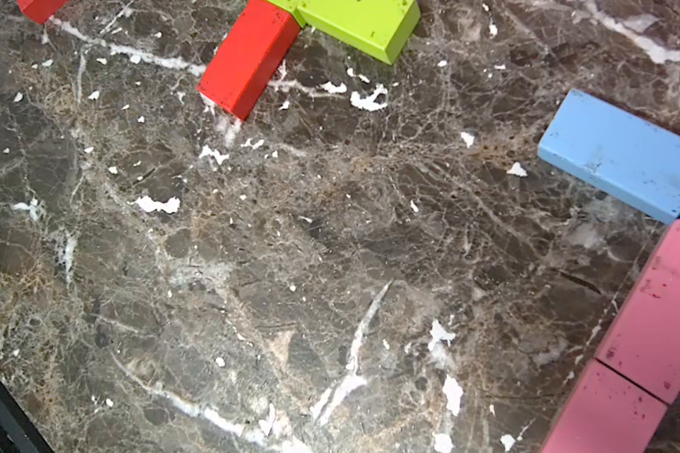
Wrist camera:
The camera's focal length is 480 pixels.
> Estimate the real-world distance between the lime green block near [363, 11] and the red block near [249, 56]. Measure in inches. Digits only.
2.7
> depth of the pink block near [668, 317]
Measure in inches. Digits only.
7.2
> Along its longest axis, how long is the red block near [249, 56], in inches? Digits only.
2.4
